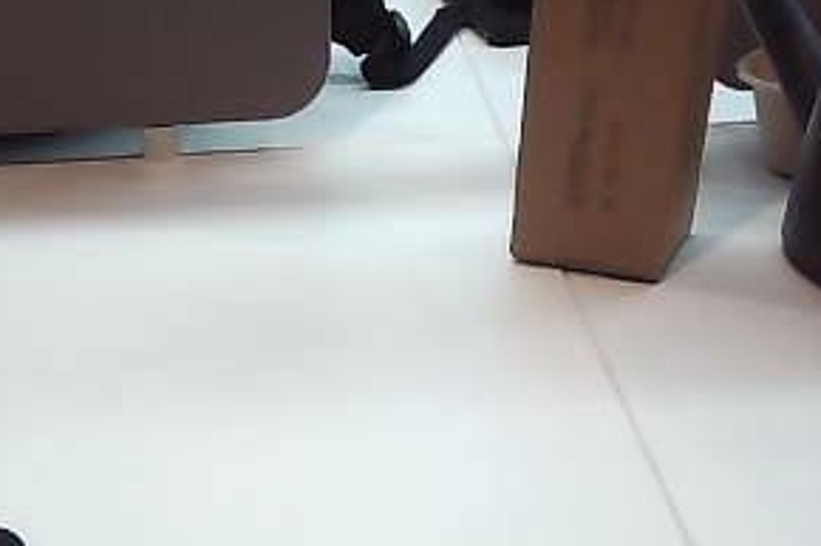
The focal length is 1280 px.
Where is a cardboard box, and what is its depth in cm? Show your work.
Position in the image: (624, 15)
Opposite edges: (536, 6), (725, 23)
Size in the image = √((725 - 536)² + (23 - 6)²) = 190 px
Physical size ≈ 7.4 cm
Depth = focal length × physical size / size in the image = 1280 × 7.4 / 190 = 49.9 cm
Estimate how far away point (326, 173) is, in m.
0.709
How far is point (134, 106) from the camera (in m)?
0.735
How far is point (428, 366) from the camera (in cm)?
49.9
